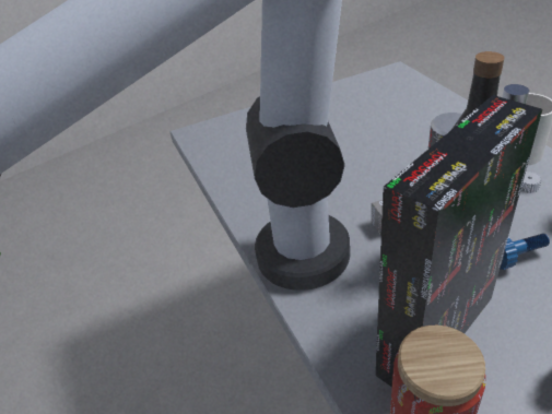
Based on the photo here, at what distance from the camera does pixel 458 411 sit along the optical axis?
40.0 cm

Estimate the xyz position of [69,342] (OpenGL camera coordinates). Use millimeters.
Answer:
(-682, -449, -1674)

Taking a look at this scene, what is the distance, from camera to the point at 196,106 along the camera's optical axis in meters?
2.872

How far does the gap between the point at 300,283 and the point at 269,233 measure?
0.327 ft

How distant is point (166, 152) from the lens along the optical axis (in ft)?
8.278

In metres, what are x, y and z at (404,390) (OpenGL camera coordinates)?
(0.112, -0.159, -0.419)

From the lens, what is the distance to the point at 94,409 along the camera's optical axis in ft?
4.839

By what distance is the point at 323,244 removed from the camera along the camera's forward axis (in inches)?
27.08

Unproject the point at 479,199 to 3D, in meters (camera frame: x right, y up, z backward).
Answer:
(0.181, 0.007, -0.429)

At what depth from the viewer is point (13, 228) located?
2.177 metres

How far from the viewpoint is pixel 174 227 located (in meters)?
2.066

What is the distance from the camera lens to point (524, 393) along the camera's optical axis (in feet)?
1.768

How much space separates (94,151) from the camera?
260.3 centimetres
